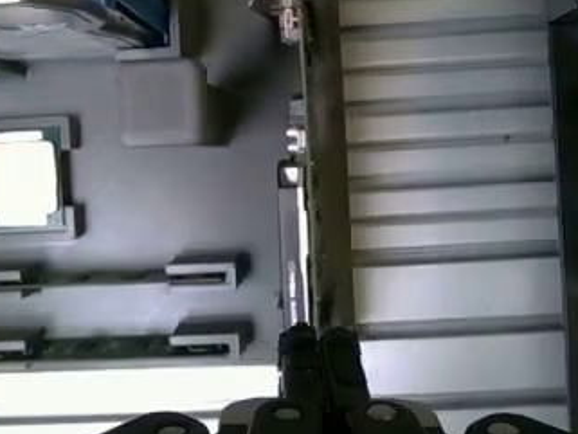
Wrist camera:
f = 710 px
How far off is the grey tray at [177, 198] from whoever took this picture? [cm] Return JSON. Answer: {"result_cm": 37.0}
Between the processor chip at [22, 175] and the grey tray at [177, 198], how far is it? [cm] Return JSON. Answer: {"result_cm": 8.0}
Estimate the real-world distance between the surface at [395, 355] and the ram at [105, 346]. [cm] Return JSON. Answer: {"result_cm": 15.2}
From the camera, how far is the surface at [506, 38]? [cm] Return JSON. Answer: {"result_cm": 36.6}
